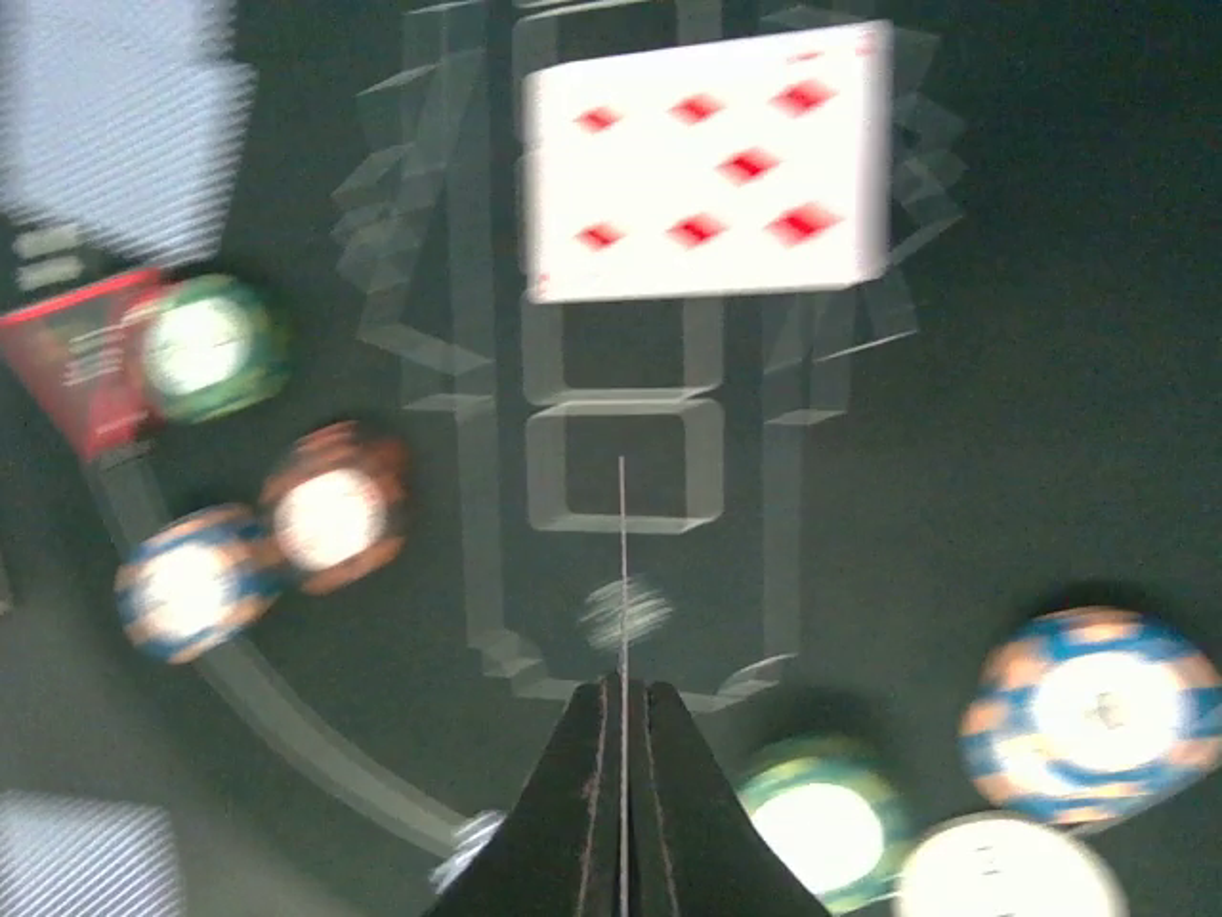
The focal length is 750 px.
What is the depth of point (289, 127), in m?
0.226
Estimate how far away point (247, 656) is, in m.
0.249
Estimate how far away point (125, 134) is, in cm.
24.2
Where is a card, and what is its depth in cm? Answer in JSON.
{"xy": [701, 170], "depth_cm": 19.3}
